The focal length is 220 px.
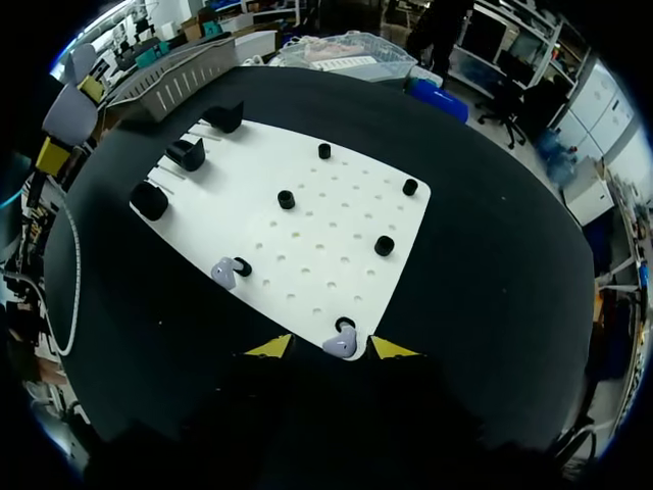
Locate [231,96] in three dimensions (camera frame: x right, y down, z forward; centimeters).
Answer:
(-15.9, -25.4, 24.4)

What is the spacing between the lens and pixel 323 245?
6.03 inches

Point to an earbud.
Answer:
(342, 344)

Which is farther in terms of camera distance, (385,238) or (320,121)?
(320,121)

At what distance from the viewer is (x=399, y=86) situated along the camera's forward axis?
1.703ft

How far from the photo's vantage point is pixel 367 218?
0.161m

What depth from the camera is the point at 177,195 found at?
0.169m

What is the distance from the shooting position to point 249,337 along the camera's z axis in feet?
0.456

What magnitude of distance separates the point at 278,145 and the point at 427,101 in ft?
3.640

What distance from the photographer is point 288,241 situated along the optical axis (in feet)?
0.505

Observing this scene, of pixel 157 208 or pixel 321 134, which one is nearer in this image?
pixel 157 208

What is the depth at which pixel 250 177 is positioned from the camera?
0.173 m

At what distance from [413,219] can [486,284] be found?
89 mm

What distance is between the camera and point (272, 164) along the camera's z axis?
178 millimetres

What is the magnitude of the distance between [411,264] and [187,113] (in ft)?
1.290

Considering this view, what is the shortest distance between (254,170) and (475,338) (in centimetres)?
24.0

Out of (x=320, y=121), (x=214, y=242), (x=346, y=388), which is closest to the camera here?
(x=346, y=388)

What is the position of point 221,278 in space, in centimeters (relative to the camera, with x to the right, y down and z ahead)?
(-6.2, 1.2, 11.1)
